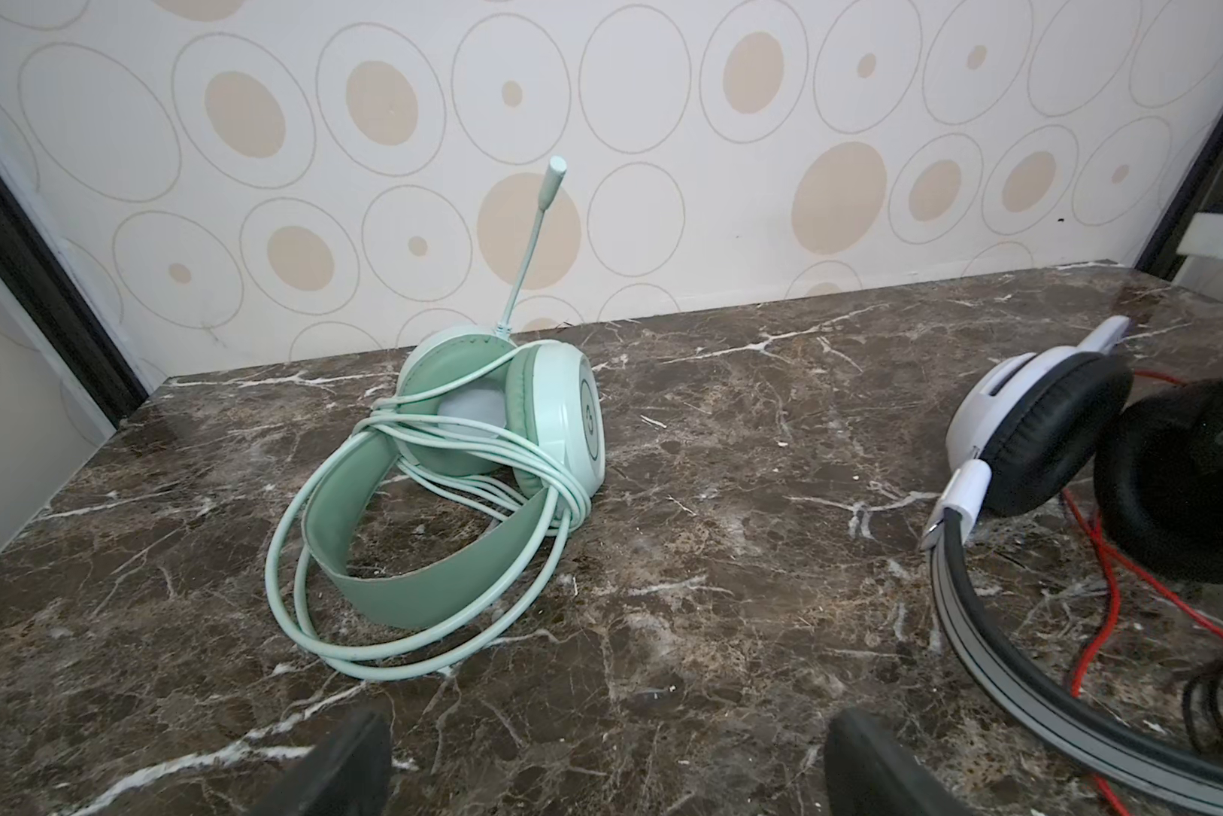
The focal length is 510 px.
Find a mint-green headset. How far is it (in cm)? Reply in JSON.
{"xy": [448, 421], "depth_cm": 29.5}
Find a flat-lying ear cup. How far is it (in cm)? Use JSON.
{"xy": [1045, 437], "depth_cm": 26.7}
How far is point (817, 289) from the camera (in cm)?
59.9
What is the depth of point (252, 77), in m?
0.412
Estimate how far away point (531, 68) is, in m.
0.440
